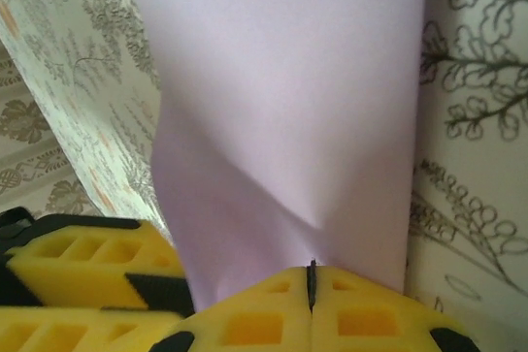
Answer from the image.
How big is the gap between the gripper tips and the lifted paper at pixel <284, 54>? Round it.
6 cm.
